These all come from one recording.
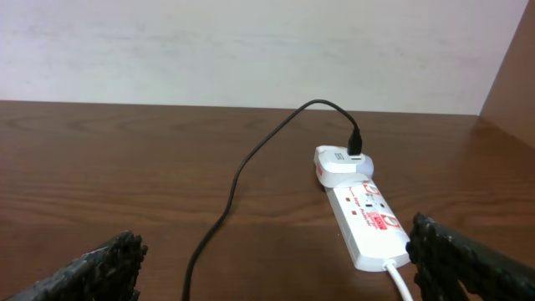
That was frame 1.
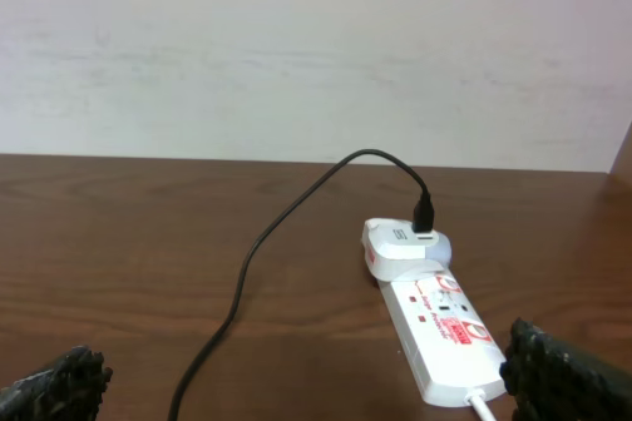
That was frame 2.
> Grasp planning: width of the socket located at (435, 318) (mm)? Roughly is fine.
63 millimetres
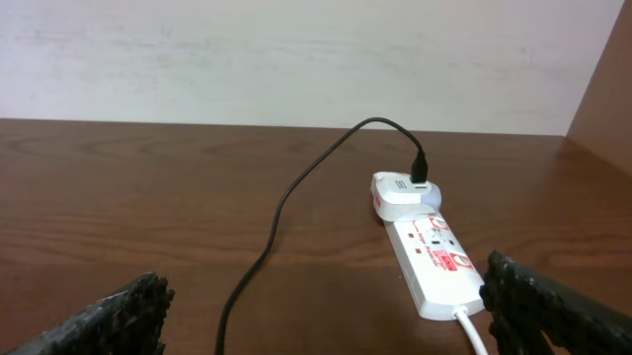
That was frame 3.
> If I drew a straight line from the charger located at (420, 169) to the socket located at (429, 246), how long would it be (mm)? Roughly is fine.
85 millimetres
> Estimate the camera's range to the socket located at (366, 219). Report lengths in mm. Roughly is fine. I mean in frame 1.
298 millimetres
